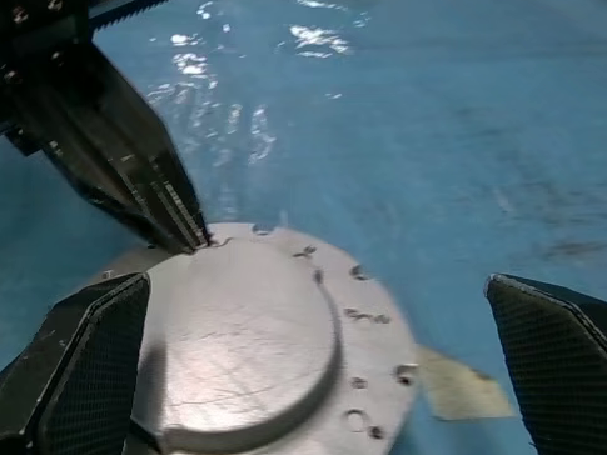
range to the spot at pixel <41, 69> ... 135 mm
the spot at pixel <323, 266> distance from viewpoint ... 135 mm
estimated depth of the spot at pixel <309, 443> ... 98 mm
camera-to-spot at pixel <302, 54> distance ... 336 mm
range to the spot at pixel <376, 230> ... 213 mm
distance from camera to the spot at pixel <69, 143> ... 131 mm
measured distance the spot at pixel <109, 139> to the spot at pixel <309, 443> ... 95 mm
